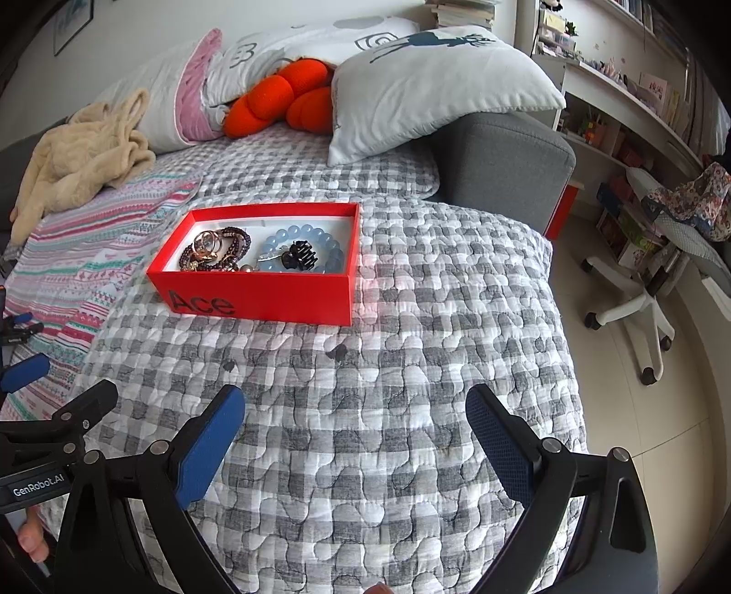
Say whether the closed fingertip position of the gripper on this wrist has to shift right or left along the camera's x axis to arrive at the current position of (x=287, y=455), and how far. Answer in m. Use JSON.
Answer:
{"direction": "left", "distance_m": 0.047}

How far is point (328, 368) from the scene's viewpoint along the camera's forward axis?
20.5 cm

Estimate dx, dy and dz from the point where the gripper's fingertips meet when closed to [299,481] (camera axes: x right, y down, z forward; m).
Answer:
(-0.037, 0.073, 0.022)

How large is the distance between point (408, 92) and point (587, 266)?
1.024m

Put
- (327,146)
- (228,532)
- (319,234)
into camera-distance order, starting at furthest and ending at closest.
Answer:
(327,146) > (319,234) > (228,532)

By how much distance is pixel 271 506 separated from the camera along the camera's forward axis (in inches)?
5.45

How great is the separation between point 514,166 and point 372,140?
22.4 cm

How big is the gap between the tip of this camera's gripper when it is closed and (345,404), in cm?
6.5

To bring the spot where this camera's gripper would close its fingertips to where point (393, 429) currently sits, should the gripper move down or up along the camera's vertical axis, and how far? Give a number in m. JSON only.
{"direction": "down", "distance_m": 0.044}

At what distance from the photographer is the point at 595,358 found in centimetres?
61.7

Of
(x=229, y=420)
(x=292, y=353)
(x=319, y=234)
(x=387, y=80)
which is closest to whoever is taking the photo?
(x=229, y=420)

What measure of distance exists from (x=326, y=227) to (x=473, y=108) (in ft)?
0.934

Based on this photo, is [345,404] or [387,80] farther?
[387,80]

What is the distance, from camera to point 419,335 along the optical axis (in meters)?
0.222

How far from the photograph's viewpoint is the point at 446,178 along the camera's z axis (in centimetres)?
40.9

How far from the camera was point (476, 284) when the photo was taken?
254 millimetres

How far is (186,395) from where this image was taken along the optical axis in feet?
0.604

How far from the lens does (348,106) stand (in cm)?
37.3

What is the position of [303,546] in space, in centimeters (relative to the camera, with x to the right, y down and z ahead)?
(-3.3, 14.4, 12.2)

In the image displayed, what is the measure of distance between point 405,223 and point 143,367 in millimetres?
316

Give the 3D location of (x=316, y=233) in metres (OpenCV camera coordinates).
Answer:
(-0.035, -0.065, 0.236)

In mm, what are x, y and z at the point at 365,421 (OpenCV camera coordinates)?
(6, 76, 178)

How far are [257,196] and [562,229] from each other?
1.330 m

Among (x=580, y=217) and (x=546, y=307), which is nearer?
(x=546, y=307)

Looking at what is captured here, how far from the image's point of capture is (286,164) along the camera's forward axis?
464mm

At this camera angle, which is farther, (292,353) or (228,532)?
(292,353)

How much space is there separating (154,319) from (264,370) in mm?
143
